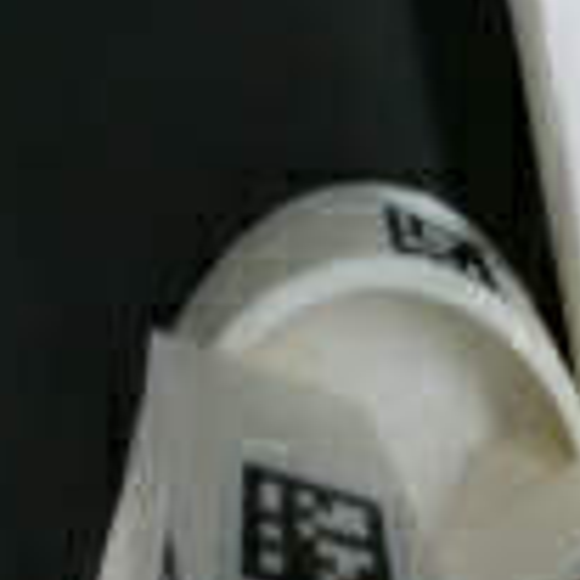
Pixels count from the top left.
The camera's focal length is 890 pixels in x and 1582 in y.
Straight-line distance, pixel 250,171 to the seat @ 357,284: 0.04 m.
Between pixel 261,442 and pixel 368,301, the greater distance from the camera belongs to pixel 368,301.
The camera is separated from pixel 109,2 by 0.17 m.
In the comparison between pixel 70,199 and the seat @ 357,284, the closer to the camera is the seat @ 357,284.
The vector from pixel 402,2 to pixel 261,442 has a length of 0.06 m.
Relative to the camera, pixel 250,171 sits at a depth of 0.18 m.
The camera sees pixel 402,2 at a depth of 0.17 m.
